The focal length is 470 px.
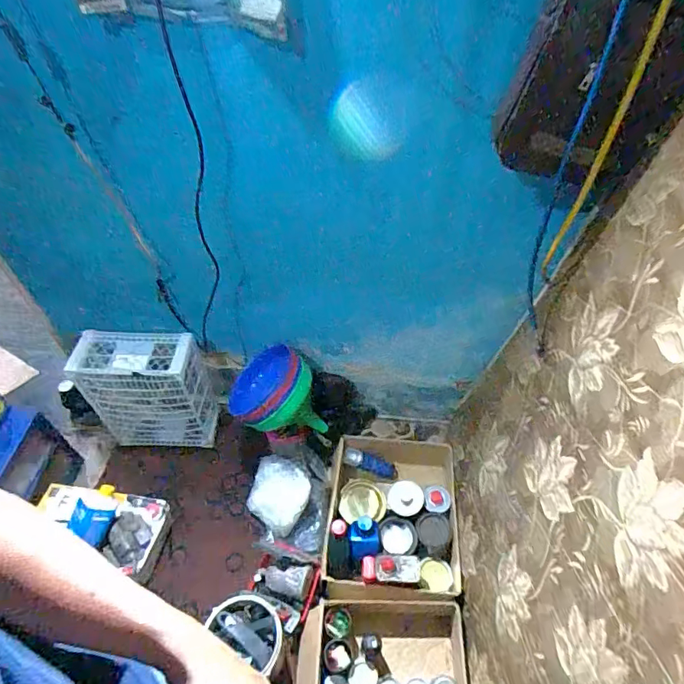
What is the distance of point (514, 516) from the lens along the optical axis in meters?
1.004

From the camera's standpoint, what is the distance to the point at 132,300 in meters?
1.286

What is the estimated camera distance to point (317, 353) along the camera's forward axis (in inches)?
55.63

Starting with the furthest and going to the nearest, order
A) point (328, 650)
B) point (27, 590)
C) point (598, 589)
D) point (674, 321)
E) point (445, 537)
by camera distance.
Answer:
1. point (445, 537)
2. point (328, 650)
3. point (598, 589)
4. point (674, 321)
5. point (27, 590)

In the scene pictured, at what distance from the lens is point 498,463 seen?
1100mm

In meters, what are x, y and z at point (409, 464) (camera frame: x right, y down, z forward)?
(0.208, 0.373, 1.430)

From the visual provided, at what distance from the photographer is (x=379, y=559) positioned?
46.67 inches

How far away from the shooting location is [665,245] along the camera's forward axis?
0.659 metres

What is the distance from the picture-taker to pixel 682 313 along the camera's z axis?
0.612 metres

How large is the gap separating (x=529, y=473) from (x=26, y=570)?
0.865 meters

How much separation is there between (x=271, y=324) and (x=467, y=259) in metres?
0.581

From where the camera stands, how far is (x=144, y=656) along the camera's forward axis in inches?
15.62

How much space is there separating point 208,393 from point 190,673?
1.128m

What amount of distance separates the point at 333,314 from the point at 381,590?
27.88 inches

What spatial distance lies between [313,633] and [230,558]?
30.6cm

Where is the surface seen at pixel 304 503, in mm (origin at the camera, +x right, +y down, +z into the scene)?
(-106, 457, 1348)

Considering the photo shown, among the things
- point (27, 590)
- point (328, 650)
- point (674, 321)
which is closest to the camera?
point (27, 590)

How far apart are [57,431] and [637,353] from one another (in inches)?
61.39

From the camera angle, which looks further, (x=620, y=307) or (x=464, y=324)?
(x=464, y=324)

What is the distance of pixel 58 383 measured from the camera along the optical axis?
1585mm

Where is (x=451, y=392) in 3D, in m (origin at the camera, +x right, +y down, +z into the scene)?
(0.345, 0.160, 1.474)

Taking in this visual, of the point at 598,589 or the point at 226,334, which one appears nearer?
the point at 598,589

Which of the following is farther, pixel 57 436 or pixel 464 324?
pixel 57 436
